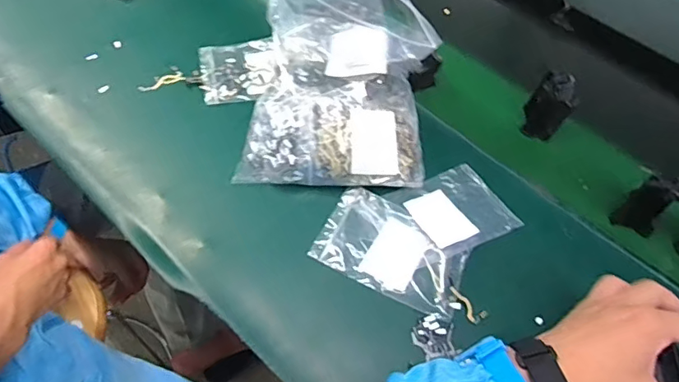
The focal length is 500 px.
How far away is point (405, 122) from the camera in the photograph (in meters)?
0.556

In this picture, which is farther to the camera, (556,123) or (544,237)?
(556,123)

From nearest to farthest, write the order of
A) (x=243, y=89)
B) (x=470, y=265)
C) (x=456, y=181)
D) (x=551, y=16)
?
(x=470, y=265), (x=456, y=181), (x=243, y=89), (x=551, y=16)

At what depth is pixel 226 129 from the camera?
0.588 m

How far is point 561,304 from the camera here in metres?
0.498

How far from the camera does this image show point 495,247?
519 millimetres

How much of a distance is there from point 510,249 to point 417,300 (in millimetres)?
116

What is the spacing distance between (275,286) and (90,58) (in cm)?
39.5

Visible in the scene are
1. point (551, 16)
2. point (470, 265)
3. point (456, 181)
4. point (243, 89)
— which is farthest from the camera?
point (551, 16)

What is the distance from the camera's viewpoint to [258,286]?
0.492 metres

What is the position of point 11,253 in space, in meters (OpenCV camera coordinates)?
(-0.376, 0.071, 0.567)

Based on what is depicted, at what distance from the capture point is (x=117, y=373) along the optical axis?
2.187 feet

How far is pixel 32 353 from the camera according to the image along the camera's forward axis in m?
0.636

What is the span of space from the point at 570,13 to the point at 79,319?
34.05 inches

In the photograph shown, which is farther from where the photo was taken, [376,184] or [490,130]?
[490,130]

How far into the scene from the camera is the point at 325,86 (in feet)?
1.982

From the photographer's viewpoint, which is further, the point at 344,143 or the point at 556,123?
the point at 556,123

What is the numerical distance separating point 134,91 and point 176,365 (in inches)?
26.88

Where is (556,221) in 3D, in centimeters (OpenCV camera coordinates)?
(23.3, 3.2, 54.6)

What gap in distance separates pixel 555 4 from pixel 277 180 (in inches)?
21.38

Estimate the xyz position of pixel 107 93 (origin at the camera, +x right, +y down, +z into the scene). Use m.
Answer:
(-0.285, -0.119, 0.609)

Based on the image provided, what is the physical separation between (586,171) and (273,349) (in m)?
0.414

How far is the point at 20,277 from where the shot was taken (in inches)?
21.18
